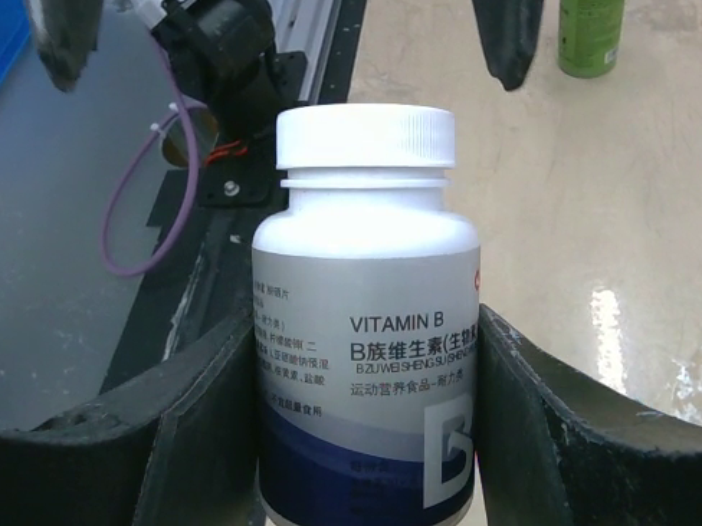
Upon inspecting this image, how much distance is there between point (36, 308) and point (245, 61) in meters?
0.277

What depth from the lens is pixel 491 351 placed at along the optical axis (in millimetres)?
117

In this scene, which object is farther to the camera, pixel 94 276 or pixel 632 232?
pixel 94 276

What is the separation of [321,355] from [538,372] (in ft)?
0.128

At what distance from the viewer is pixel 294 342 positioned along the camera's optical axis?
109 millimetres

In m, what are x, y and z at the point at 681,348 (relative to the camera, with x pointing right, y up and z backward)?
(0.204, -0.053, -0.341)

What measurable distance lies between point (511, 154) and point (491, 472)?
0.377 m

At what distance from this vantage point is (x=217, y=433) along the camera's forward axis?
9.7 cm

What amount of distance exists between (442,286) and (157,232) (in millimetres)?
444

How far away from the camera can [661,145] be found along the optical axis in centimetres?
42.0

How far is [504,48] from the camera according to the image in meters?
0.115

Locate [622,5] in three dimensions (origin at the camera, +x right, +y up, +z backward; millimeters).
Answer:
(213, 203, -427)

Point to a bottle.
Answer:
[366,368]

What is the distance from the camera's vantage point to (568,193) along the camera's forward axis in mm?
421

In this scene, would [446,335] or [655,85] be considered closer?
[446,335]

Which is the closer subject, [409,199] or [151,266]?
[409,199]

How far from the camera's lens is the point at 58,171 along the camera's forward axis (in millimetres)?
591

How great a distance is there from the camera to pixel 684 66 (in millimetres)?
454
